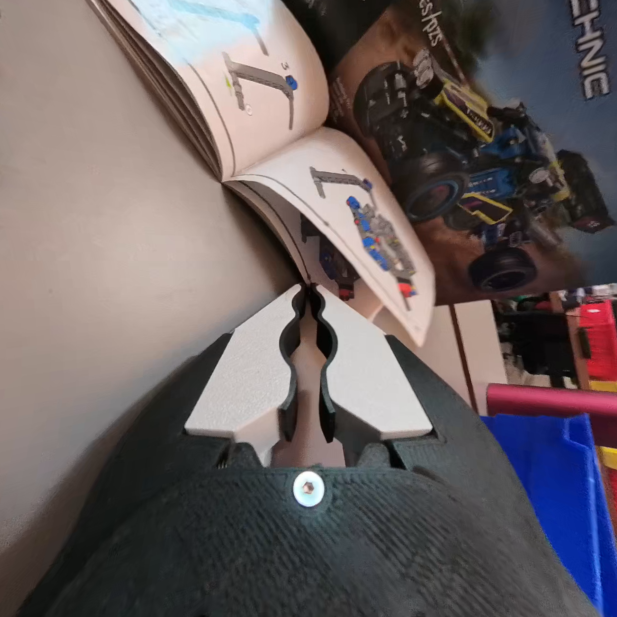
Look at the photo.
The distance from the camera to the point at (49, 234) is nine centimetres.
The distance from the camera to the booklet @ (267, 110) is fourteen centimetres.
The distance from the camera to the point at (29, 329) is eight centimetres.
